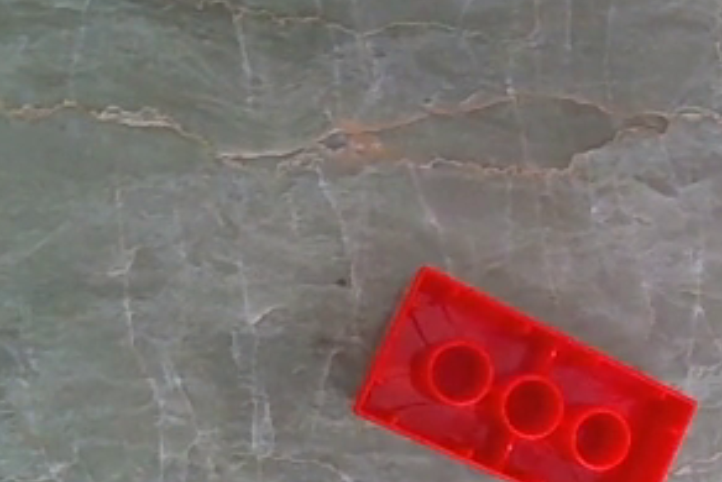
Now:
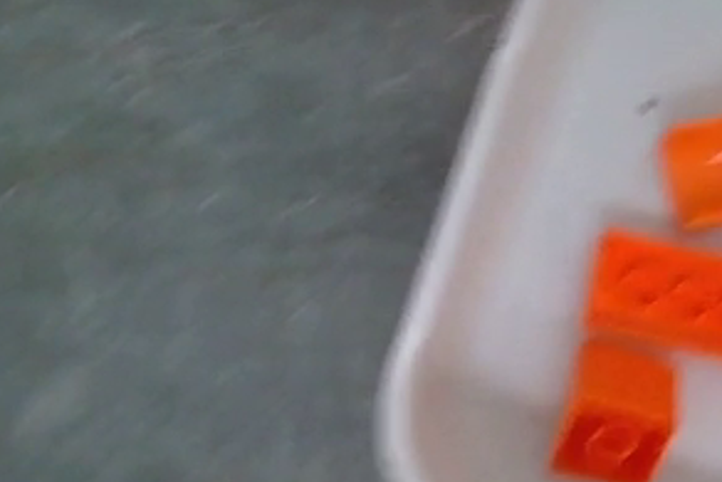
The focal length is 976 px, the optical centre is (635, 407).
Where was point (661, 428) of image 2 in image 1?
out of view
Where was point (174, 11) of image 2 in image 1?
out of view
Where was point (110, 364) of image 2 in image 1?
out of view
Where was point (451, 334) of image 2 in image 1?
out of view
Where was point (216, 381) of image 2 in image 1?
out of view
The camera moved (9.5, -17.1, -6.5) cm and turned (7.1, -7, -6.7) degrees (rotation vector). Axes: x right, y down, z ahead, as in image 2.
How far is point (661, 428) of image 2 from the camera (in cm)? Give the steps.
Same point in image 1: out of view, so can't triangulate
Depth by eye ~ 28.0 cm
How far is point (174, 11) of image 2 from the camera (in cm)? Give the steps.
Same point in image 1: out of view, so can't triangulate
Depth by eye ~ 28.8 cm
